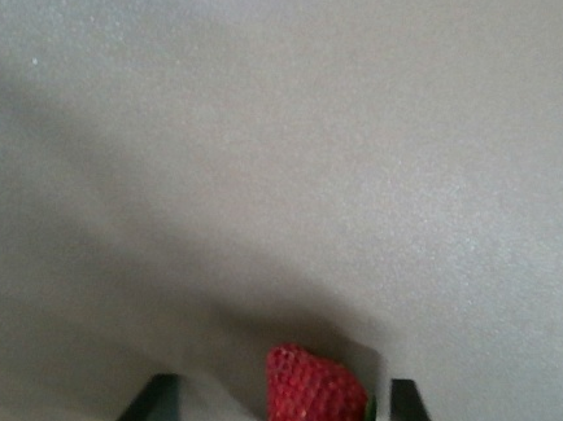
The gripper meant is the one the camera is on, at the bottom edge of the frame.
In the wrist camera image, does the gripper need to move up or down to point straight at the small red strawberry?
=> up
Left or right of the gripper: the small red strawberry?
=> right
